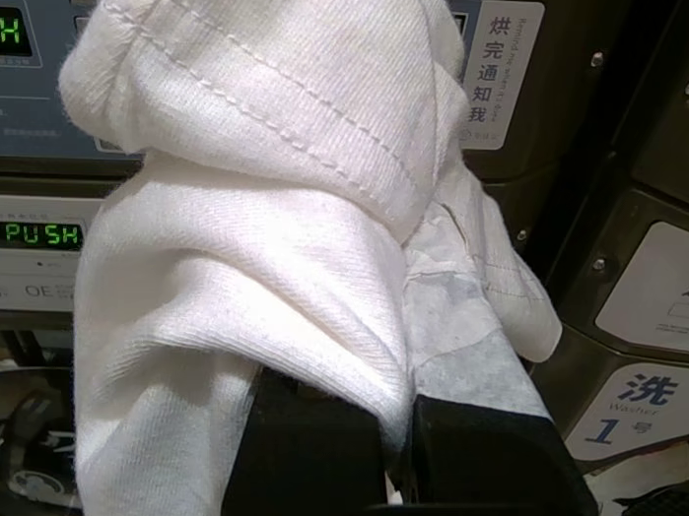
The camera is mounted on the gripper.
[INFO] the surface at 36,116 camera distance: 303 millimetres
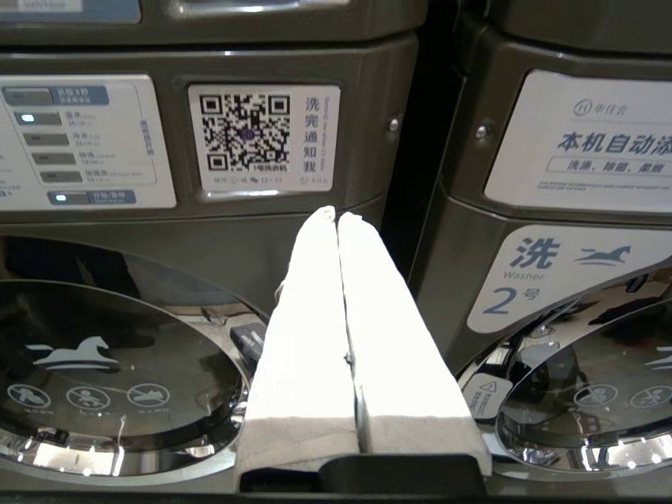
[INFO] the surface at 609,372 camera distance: 598 millimetres
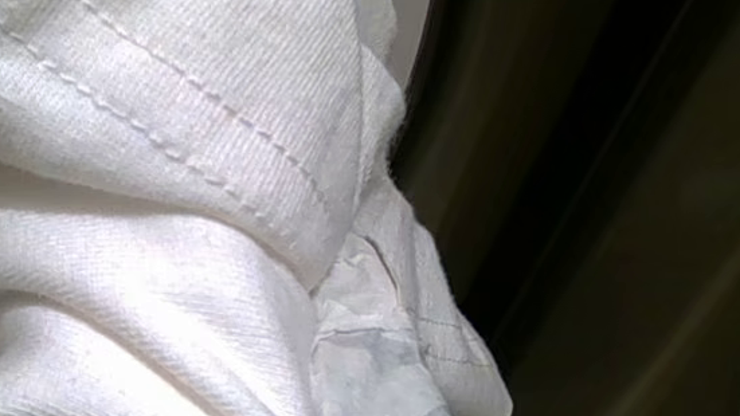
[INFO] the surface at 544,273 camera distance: 430 millimetres
